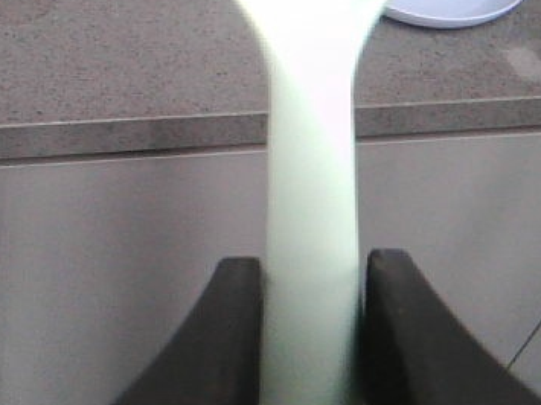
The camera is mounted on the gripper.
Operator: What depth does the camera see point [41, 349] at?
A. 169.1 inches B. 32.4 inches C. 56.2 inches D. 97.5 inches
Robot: B. 32.4 inches
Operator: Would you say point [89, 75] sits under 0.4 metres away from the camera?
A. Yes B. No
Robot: B. No
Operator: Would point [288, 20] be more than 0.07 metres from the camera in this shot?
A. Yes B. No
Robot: A. Yes
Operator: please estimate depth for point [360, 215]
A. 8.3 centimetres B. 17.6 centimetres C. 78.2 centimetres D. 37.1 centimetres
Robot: C. 78.2 centimetres
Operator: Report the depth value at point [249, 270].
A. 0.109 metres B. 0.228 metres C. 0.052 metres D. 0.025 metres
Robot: A. 0.109 metres
